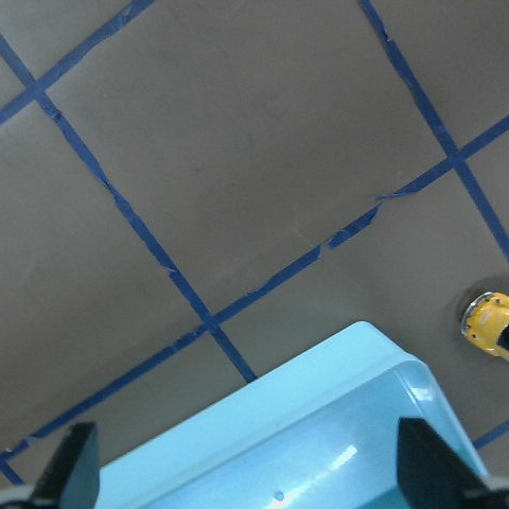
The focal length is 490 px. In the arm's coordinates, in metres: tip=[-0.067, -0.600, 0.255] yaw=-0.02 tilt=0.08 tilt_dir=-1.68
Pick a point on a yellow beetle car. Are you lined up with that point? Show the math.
Yellow beetle car: at (496, 323)
Spot straight below the gripper: (225, 270)
Gap right in the picture ≈ 0.216 m
Gap up in the picture ≈ -0.041 m
Picture right, in the arm's axes = (cos(yaw), sin(yaw)) = (cos(-0.02), sin(-0.02)) = (1.000, -0.020)
Picture up, in the arm's axes = (-sin(yaw), cos(yaw)) = (0.020, 1.000)
Move = gap right * picture right + gap up * picture up = 0.216 * (1.000, -0.020) + (-0.041) * (0.020, 1.000) = (0.215, -0.045) m
Target = tip + move = (-0.067, -0.600) + (0.215, -0.045) = (0.148, -0.645) m
Distance to move = sqrt(0.215^2 + (-0.045)^2) = 0.220 m
Lined up (within 0.02 m)? 0.220 >= 0.02, so no
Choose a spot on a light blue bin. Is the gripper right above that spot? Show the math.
Light blue bin: at (301, 439)
Spot straight below the gripper: (225, 270)
Gap right in the picture ≈ 0.067 m
Gap up in the picture ≈ -0.159 m
Picture right, in the arm's axes = (cos(yaw), sin(yaw)) = (cos(-0.02), sin(-0.02)) = (1.000, -0.020)
Picture up, in the arm's axes = (-sin(yaw), cos(yaw)) = (0.020, 1.000)
Move = gap right * picture right + gap up * picture up = 0.067 * (1.000, -0.020) + (-0.159) * (0.020, 1.000) = (0.064, -0.160) m
Target = tip + move = (-0.067, -0.600) + (0.064, -0.160) = (-0.003, -0.760) m
Distance to move = sqrt(0.064^2 + (-0.160)^2) = 0.172 m
Lined up (within 0.02 m)? 0.172 >= 0.02, so no
